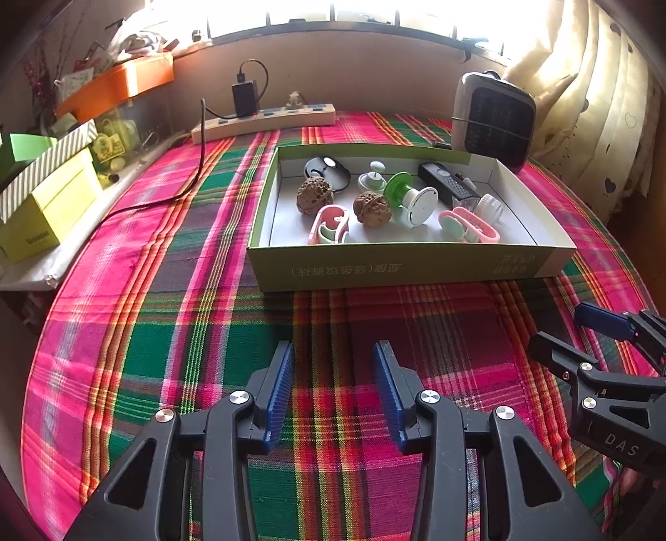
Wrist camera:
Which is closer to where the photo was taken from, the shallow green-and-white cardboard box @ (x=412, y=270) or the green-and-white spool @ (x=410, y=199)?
the shallow green-and-white cardboard box
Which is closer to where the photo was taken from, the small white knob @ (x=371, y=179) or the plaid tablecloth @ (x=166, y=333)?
the plaid tablecloth
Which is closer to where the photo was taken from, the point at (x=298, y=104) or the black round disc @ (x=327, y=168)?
the black round disc @ (x=327, y=168)
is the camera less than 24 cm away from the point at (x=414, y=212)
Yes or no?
yes
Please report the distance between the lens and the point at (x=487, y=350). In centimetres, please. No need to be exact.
roughly 13 cm
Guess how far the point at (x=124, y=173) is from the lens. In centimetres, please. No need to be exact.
roughly 32 cm
